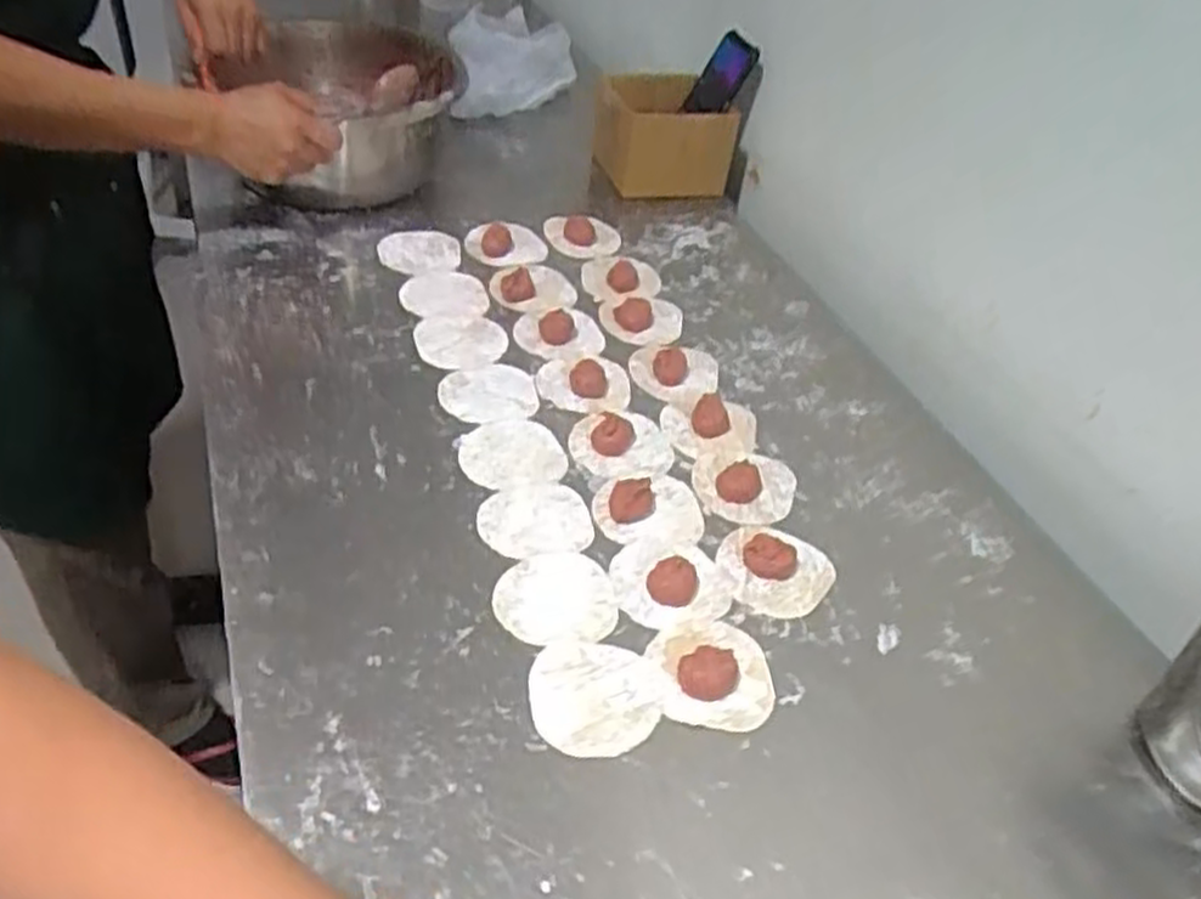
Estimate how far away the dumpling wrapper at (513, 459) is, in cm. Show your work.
Opposite edges: (458, 462), (563, 447)
Actual span ≈ 8.5 cm
Span in pixels = √((563 − 458)² + (462 − 447)²) = 106 px
Focal length ≈ 930 px
Depth = focal length × actual span / span in pixels = 930 × 8.5 / 106 = 74.6 cm
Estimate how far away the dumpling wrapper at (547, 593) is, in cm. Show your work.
Opposite edges: (491, 599), (616, 599)
Actual span ≈ 8.5 cm
Span in pixels = 616 − 491 = 125 px
Depth = focal length × actual span / span in pixels = 930 × 8.5 / 125 = 63.2 cm
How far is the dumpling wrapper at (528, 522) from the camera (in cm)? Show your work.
Opposite edges: (476, 528), (590, 514)
Actual span ≈ 8.5 cm
Span in pixels = √((590 − 476)² + (528 − 514)²) = 115 px
Depth = focal length × actual span / span in pixels = 930 × 8.5 / 115 = 68.7 cm
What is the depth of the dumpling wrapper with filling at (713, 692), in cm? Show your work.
Opposite edges: (644, 655), (765, 655)
Actual span ≈ 7.8 cm
Span in pixels = 765 − 644 = 121 px
Depth = focal length × actual span / span in pixels = 930 × 7.8 / 121 = 60.0 cm
